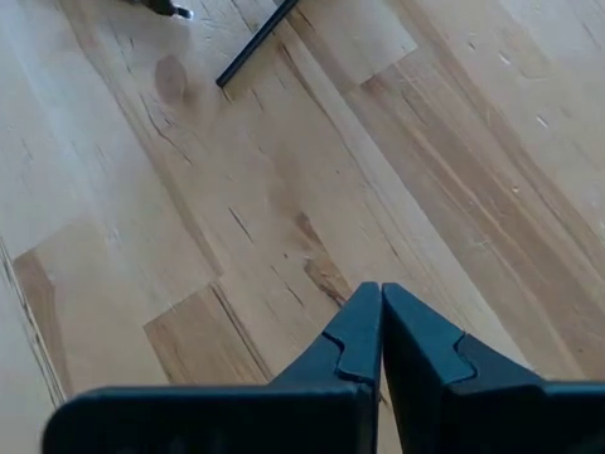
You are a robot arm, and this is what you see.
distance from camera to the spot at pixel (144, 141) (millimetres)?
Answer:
It's roughly 207 millimetres from the lens.
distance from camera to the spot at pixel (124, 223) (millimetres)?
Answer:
It's roughly 200 millimetres from the lens.
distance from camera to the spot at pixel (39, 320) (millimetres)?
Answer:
It's roughly 198 millimetres from the lens.
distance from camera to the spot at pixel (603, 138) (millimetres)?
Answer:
It's roughly 160 millimetres from the lens.
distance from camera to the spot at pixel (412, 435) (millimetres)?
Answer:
It's roughly 75 millimetres from the lens.
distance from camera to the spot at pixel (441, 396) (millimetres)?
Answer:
It's roughly 59 millimetres from the lens.
